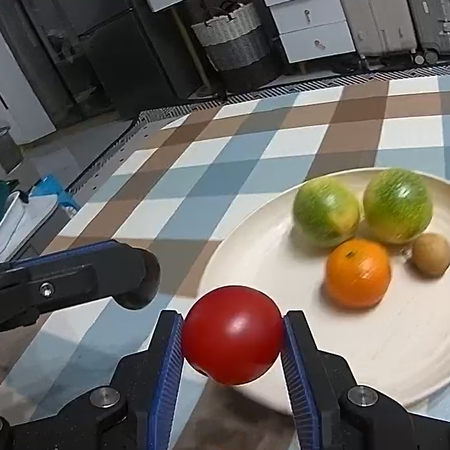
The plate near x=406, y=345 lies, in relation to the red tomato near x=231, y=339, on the right side of it in the image.
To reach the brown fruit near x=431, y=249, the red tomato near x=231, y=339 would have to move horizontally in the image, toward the right.
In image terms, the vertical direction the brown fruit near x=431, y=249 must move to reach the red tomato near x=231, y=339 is down.
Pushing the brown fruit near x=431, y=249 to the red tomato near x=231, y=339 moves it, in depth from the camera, closer
